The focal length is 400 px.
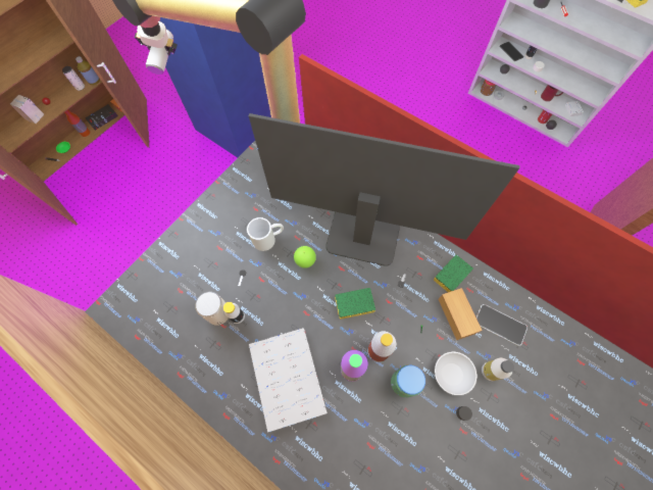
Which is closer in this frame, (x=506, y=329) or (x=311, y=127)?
(x=311, y=127)

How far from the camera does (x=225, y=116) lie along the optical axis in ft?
6.904

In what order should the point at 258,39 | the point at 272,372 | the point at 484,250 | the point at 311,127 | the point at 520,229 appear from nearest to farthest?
the point at 258,39 → the point at 311,127 → the point at 272,372 → the point at 520,229 → the point at 484,250

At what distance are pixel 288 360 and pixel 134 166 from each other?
1881 millimetres

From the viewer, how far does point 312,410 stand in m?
1.089

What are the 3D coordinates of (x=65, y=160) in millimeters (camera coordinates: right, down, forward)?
(-1605, -518, 2481)

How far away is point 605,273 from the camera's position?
128.8 cm

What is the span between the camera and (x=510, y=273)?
1.632 meters

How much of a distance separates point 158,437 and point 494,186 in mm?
850

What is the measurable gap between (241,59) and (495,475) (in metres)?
1.939

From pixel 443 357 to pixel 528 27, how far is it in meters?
1.983

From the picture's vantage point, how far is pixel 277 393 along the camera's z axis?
110.8 cm

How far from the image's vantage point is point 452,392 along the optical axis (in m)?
1.097

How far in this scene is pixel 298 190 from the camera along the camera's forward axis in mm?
1135

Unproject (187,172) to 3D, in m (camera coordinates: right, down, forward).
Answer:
(-0.845, -0.442, 2.444)

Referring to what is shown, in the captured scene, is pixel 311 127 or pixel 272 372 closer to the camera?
pixel 311 127

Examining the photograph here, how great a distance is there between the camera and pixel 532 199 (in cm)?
124.1

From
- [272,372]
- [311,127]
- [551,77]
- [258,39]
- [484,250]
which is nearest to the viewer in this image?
[258,39]

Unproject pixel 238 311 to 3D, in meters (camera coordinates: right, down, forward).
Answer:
(-0.250, 0.189, 1.140)

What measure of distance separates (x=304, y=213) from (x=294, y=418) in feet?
2.065

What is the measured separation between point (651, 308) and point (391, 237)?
85.5cm

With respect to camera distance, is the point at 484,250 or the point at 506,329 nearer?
the point at 506,329

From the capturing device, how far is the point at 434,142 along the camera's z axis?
1320 millimetres
